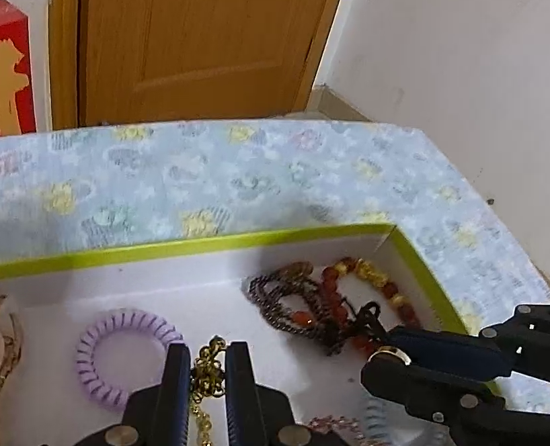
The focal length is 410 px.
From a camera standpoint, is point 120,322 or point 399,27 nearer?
point 120,322

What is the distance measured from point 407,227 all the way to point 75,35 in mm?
774

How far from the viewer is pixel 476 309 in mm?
277

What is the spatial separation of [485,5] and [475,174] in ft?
1.733

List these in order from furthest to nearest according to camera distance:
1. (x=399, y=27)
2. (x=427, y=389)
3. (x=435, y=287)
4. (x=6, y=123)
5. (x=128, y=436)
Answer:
1. (x=399, y=27)
2. (x=6, y=123)
3. (x=435, y=287)
4. (x=427, y=389)
5. (x=128, y=436)

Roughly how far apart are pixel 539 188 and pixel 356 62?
753 mm

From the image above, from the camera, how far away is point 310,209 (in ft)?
0.980

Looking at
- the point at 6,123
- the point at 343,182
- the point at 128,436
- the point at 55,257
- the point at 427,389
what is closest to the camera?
the point at 128,436

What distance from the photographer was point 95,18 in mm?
724

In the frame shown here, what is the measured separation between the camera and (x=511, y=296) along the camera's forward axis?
11.90 inches

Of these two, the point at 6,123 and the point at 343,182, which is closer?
the point at 343,182

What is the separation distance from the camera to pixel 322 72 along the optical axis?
1.459 m

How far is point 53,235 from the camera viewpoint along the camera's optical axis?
0.712 ft

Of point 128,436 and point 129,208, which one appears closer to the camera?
point 128,436

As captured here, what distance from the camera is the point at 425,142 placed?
1.459 feet

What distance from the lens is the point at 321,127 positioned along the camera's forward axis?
39.1 centimetres

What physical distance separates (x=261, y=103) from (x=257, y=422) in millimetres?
1324

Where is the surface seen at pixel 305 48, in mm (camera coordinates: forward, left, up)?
(1294, -118, 581)

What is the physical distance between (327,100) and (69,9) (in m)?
1.030

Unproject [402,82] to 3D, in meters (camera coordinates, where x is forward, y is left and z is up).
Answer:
(1.291, -0.439, 0.467)

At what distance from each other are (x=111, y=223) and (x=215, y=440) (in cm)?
14.2

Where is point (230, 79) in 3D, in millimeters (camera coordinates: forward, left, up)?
(1153, 118, 419)

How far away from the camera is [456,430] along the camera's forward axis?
0.123 m
